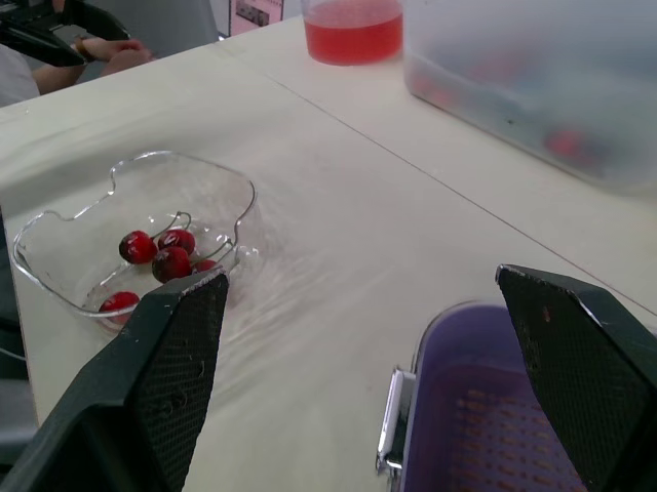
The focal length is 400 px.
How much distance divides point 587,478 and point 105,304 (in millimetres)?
320

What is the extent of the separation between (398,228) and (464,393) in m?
0.172

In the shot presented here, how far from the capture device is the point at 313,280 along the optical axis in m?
0.337

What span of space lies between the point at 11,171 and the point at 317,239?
0.425m

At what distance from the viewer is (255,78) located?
63.2cm

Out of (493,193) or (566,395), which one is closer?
(566,395)

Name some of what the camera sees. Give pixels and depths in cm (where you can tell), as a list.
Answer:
- colander (492, 411): 22.8 cm
- bowl (82, 241)

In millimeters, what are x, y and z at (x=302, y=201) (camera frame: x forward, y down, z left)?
(410, -48, 30)

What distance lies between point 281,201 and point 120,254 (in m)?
0.158

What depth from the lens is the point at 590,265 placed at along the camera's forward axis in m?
0.319

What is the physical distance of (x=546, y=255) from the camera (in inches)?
13.03

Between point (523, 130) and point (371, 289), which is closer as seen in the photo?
point (371, 289)

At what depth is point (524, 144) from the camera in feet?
1.375

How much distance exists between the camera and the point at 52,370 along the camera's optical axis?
0.984 feet

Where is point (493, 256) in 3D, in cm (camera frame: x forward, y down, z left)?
(33.6, 0.7, -13.5)

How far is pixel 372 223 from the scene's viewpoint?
37.8 cm

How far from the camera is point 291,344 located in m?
0.296

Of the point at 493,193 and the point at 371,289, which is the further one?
the point at 493,193
